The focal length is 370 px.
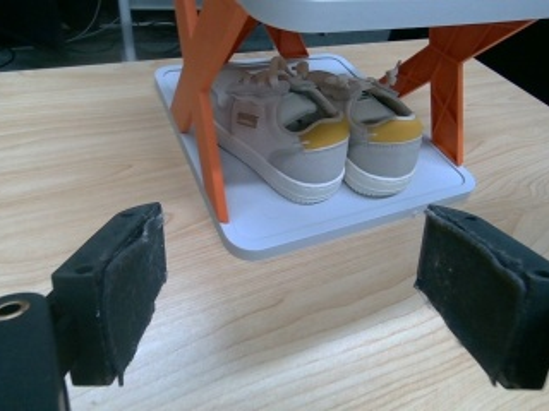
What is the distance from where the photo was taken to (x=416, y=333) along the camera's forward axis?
246 mm

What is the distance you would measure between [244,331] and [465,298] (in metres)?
0.168

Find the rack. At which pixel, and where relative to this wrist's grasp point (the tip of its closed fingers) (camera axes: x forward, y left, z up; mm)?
(283, 226), offset (164, -2, -8)

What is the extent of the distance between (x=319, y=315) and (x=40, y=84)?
0.349m

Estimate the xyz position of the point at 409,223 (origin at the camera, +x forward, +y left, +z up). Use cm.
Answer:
(31.4, -11.1, -1.5)

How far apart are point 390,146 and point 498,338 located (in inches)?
8.74

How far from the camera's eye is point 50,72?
0.378 meters

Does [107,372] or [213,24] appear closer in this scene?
[107,372]

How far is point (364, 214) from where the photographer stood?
299mm

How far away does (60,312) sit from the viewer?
6.3 cm

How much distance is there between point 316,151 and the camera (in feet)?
0.866

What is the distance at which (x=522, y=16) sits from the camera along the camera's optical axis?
0.636 ft

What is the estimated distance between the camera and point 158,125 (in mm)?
348

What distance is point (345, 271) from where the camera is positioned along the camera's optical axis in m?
0.270

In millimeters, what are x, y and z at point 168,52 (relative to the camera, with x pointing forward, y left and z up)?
(1738, 501, 727)

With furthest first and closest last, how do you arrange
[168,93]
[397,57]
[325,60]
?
1. [397,57]
2. [325,60]
3. [168,93]

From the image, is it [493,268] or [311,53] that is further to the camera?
[311,53]

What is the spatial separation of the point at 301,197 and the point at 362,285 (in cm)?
7.9
